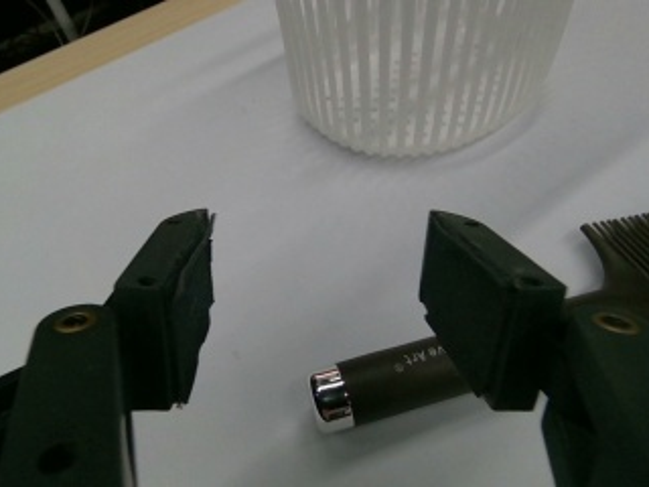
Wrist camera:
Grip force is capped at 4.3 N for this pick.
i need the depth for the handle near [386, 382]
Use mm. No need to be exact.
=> About 131 mm.
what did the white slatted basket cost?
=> I can't tell its price from the photo.
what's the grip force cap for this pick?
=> The grip force cap is 4.3 N.
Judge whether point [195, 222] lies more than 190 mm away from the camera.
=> No.
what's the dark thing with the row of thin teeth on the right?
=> It looks like a comb.
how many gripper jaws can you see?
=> Two gripper jaws are visible, one on each side.
